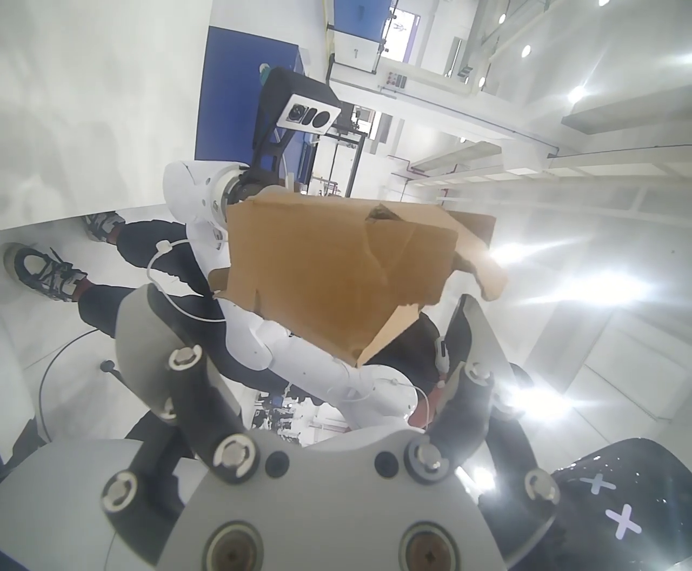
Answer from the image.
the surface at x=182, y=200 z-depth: 29 cm.
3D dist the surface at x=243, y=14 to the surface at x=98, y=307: 238 cm.
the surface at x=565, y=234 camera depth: 496 cm.
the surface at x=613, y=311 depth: 427 cm.
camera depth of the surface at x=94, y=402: 128 cm.
